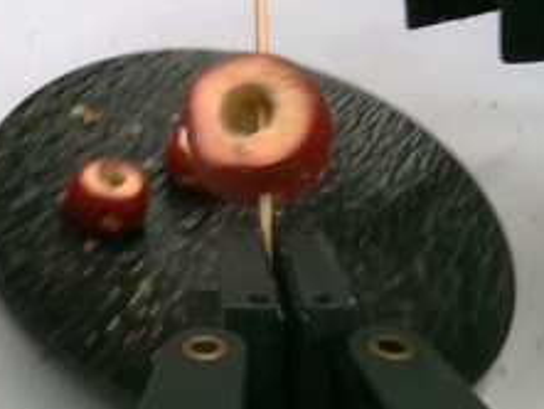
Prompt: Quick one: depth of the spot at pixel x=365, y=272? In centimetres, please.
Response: Its depth is about 21.2 cm.

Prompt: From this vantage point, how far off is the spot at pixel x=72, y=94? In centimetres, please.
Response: It's roughly 23.4 cm from the lens.

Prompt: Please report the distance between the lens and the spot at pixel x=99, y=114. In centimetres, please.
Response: Maybe 23.5 cm.

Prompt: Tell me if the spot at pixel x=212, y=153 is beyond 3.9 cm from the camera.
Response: yes

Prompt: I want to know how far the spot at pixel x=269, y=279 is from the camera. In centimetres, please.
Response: I'd say 8.2 cm.

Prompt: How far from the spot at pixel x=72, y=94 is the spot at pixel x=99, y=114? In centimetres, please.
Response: Straight line: 1.5 cm.

